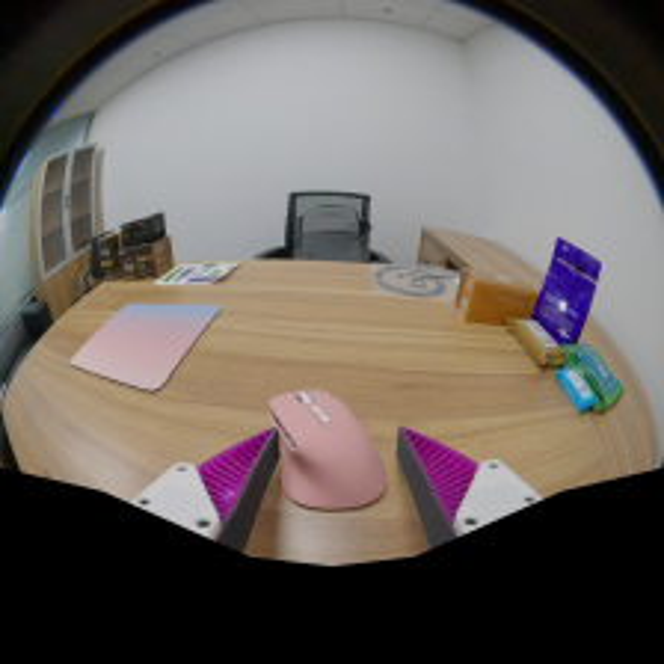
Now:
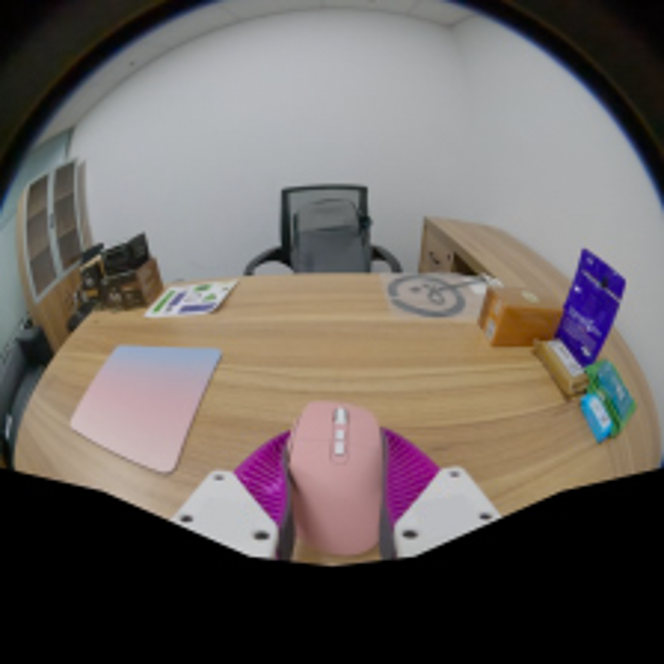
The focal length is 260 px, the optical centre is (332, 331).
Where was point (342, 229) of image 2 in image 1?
[344, 233]
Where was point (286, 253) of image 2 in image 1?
[289, 251]
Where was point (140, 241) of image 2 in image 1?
[158, 219]
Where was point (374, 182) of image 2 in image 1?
[379, 193]
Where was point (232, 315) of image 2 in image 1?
[234, 285]
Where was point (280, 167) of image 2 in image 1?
[290, 173]
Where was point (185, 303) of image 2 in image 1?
[192, 276]
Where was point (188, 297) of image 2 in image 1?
[196, 272]
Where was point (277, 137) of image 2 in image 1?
[289, 144]
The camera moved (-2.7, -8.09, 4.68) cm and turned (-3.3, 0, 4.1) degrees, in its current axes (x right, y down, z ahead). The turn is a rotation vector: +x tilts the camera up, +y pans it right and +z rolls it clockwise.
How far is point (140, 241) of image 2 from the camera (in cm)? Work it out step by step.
Match in image 1: (158, 219)
Lens distortion: too large to triangulate
Depth: about 45.6 cm
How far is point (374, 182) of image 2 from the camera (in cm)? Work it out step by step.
Match in image 1: (379, 193)
Lens distortion: too large to triangulate
Depth: about 138.4 cm
